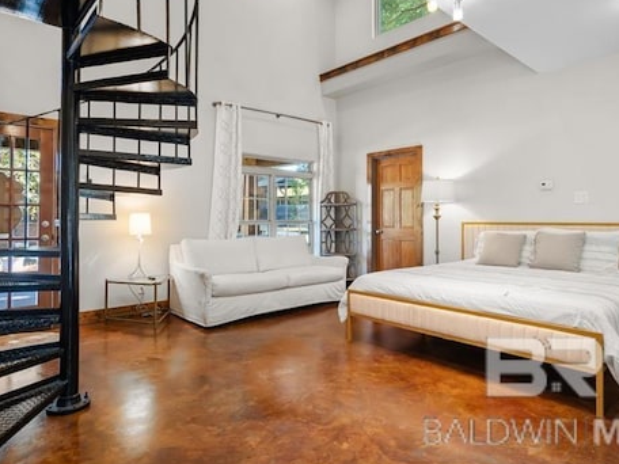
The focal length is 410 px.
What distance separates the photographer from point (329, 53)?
664cm

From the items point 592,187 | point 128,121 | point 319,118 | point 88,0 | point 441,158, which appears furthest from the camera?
point 319,118

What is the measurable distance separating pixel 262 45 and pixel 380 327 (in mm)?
4310

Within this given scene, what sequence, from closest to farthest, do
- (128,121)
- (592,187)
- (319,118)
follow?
(128,121) → (592,187) → (319,118)

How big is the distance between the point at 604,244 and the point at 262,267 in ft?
11.8

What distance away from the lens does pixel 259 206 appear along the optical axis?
20.0 feet

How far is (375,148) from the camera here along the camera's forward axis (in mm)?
6159

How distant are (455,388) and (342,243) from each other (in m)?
4.05

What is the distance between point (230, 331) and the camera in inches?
160

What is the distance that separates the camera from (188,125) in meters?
3.10

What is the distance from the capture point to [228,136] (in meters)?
5.45

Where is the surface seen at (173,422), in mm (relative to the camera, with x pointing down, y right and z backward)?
(1034, -737, -2242)

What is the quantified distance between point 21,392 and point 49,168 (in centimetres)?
273

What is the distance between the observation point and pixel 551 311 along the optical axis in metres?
2.40

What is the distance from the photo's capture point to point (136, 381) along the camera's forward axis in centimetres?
282

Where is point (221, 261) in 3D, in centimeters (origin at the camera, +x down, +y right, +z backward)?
(34, -101, -473)

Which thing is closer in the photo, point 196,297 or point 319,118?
point 196,297

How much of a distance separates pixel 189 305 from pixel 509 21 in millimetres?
3969

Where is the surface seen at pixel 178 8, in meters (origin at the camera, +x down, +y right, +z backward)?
(-2.76, -1.61, -5.04)

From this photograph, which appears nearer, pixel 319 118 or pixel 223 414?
pixel 223 414

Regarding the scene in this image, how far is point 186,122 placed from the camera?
310cm

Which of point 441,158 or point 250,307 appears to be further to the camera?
point 441,158

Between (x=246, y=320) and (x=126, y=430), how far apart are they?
7.59 feet
